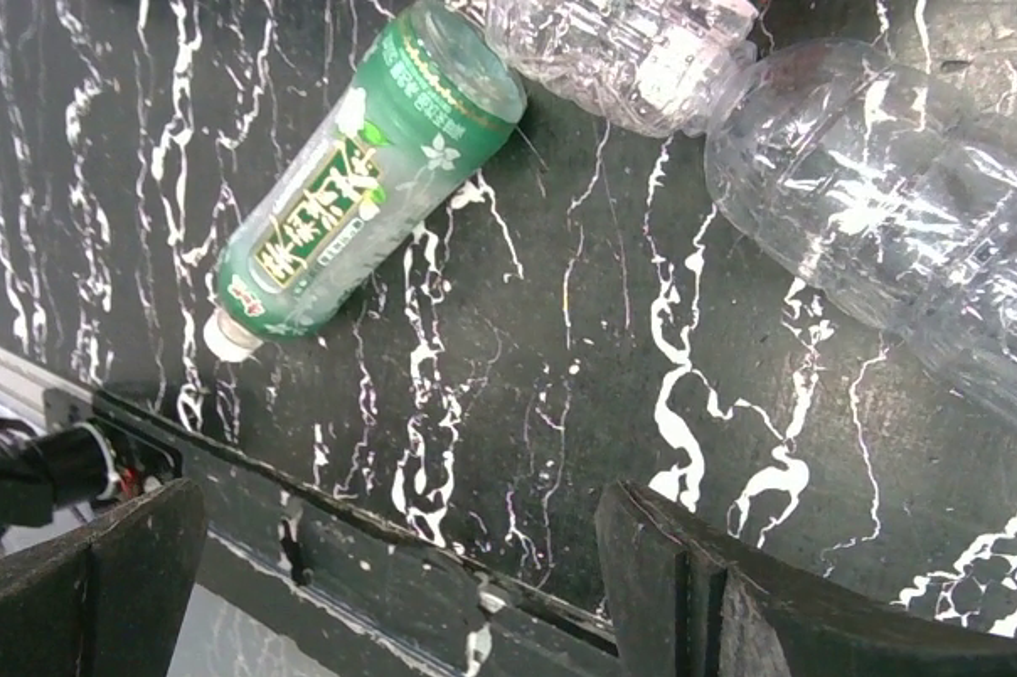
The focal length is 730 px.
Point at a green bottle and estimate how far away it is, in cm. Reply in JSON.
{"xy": [420, 122], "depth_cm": 27.7}
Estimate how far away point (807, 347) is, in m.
0.271
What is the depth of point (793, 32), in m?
0.248
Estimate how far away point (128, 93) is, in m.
0.481
